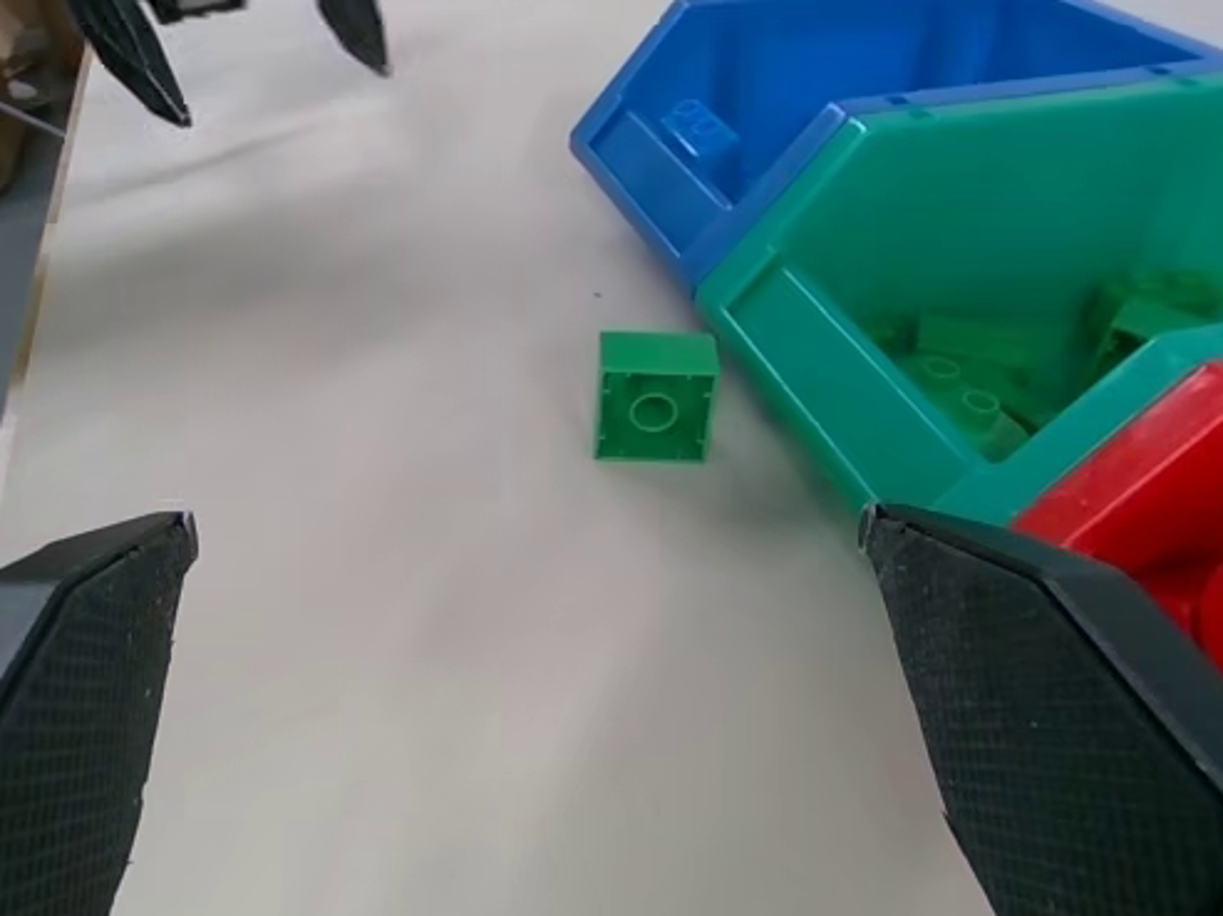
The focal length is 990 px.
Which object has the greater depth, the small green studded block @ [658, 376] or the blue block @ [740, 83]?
blue block
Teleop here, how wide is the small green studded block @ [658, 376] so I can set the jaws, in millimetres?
31
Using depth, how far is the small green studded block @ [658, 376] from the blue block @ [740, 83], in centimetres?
17.3
